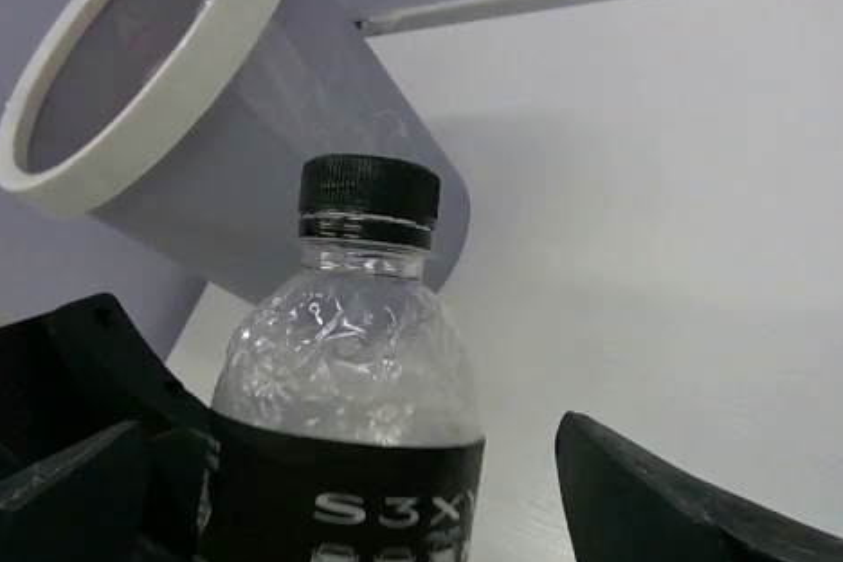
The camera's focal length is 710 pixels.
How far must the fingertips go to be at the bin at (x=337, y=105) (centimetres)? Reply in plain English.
33.9 cm.
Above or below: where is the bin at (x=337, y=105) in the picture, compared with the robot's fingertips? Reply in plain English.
In the picture, the bin at (x=337, y=105) is above the robot's fingertips.
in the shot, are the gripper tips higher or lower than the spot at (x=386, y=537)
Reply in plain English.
In the shot, the gripper tips appear higher than the spot at (x=386, y=537).
